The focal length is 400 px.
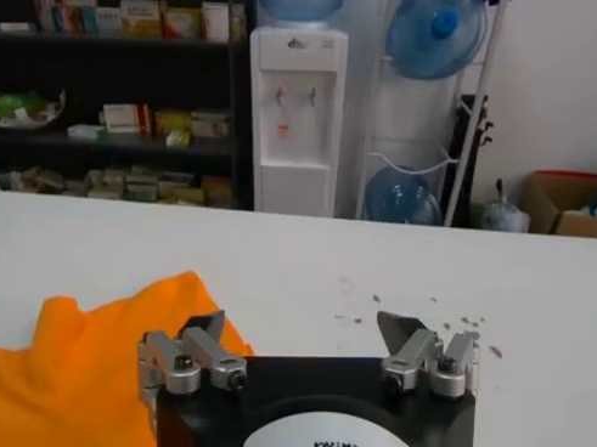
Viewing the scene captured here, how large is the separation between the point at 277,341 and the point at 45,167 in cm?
210.1

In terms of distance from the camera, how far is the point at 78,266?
0.353 m

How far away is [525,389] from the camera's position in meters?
0.263

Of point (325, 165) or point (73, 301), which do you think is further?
point (325, 165)

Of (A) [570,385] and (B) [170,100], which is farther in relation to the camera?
(B) [170,100]

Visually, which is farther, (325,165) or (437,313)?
(325,165)

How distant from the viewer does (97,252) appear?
0.373m

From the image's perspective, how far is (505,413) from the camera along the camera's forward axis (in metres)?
0.247

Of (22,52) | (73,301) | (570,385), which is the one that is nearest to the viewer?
(570,385)

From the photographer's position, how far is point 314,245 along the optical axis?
15.57 inches

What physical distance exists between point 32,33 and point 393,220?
155.6 centimetres

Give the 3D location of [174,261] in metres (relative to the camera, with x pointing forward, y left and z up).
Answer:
(0.366, 0.116, -0.036)

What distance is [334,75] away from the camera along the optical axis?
4.150 feet

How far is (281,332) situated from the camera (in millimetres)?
297

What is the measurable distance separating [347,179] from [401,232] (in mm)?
1307

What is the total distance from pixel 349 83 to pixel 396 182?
0.429 m

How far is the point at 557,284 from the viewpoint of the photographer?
356 mm

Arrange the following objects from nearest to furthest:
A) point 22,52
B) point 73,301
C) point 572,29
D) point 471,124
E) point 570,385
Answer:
point 570,385 → point 73,301 → point 471,124 → point 572,29 → point 22,52

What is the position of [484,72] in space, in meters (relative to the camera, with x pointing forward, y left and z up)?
(1.234, -0.568, 0.462)

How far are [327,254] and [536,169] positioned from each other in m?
1.727

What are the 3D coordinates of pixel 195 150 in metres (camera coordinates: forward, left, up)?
(1.516, 0.398, 0.282)

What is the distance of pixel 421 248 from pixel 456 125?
4.429 feet

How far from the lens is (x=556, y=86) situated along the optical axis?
5.184 ft
